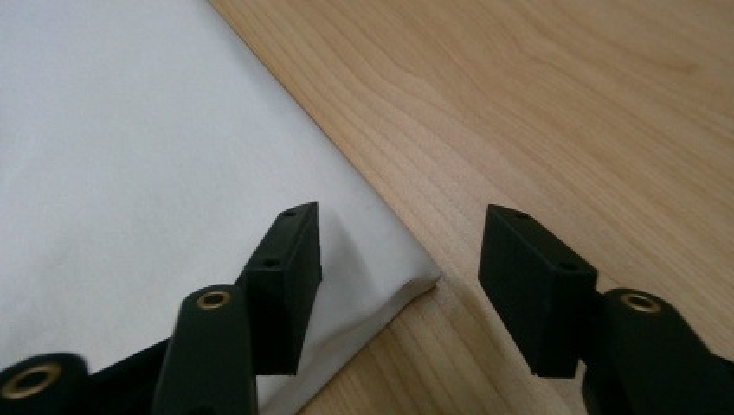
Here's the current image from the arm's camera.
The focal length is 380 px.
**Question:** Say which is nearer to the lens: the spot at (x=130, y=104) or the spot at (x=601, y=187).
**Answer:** Of the spot at (x=130, y=104) and the spot at (x=601, y=187), the shallower in depth is the spot at (x=601, y=187).

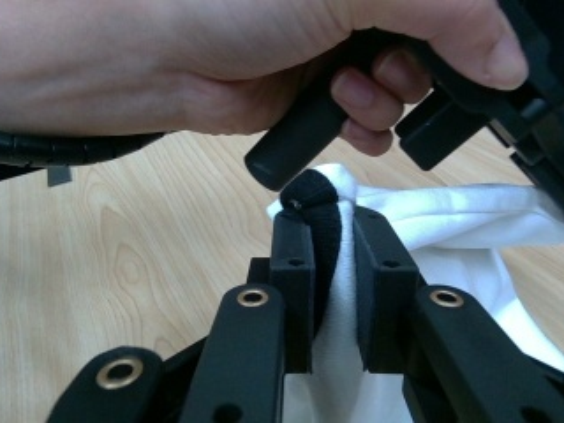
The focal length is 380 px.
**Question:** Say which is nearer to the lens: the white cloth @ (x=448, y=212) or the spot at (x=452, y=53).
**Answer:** Of the white cloth @ (x=448, y=212) and the spot at (x=452, y=53), the shallower in depth is the spot at (x=452, y=53).

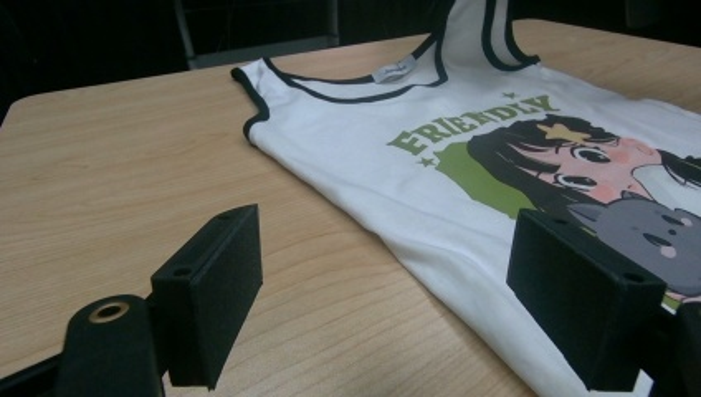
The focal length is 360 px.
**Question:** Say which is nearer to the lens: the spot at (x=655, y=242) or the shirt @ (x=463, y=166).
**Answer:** Of the spot at (x=655, y=242) and the shirt @ (x=463, y=166), the shallower in depth is the spot at (x=655, y=242).

